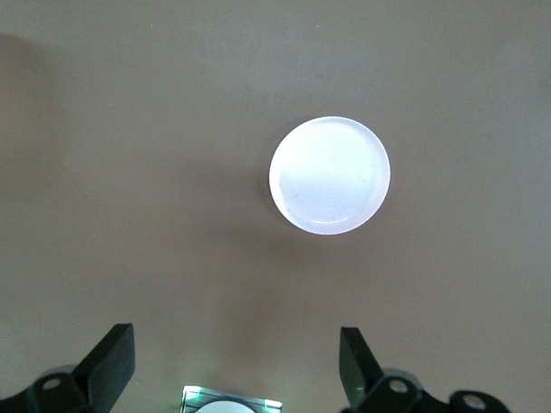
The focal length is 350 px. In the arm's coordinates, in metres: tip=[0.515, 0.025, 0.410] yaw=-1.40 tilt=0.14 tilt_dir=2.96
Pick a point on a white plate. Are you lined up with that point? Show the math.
White plate: at (330, 165)
Where the gripper would land: (266, 181)
Offset right in the image ≈ 0.102 m
Offset up in the image ≈ 0.026 m
Image right, in the arm's axes = (cos(yaw), sin(yaw)) = (cos(-1.40), sin(-1.40)) = (0.170, -0.985)
Image up, in the arm's axes = (-sin(yaw), cos(yaw)) = (0.985, 0.170)
Move = offset right × image right + offset up × image up = 0.102 × (0.170, -0.985) + 0.026 × (0.985, 0.170) = (0.043, -0.096) m
New position = tip + move = (0.515, 0.025) + (0.043, -0.096) = (0.558, -0.071) m
Distance to move = √(0.043² + (-0.096)²) = 0.105 m
Lined up (within 0.02 m)? 0.105 ≥ 0.02, so no
